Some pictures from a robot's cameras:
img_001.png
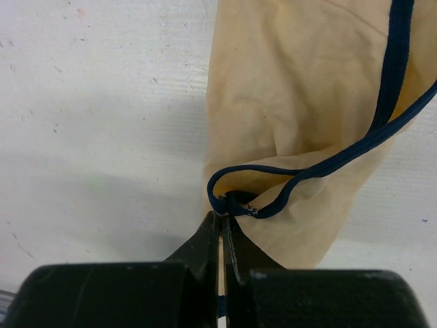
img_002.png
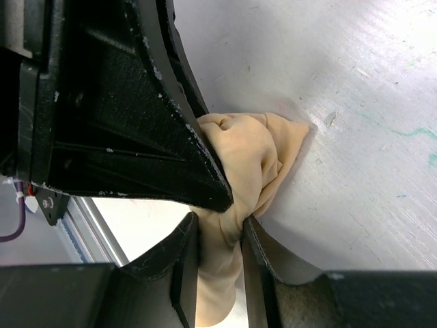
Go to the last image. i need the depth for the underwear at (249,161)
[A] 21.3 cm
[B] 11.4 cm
[B]
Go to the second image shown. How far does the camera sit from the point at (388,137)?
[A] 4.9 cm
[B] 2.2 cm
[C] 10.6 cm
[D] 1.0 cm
[C]
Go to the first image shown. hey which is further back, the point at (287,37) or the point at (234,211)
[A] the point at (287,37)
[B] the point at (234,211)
[B]
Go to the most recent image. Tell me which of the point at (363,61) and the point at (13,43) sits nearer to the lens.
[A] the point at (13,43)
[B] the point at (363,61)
[A]
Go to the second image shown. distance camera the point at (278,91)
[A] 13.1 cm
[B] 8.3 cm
[A]
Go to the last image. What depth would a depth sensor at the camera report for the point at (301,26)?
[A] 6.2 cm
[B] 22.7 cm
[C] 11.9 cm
[C]
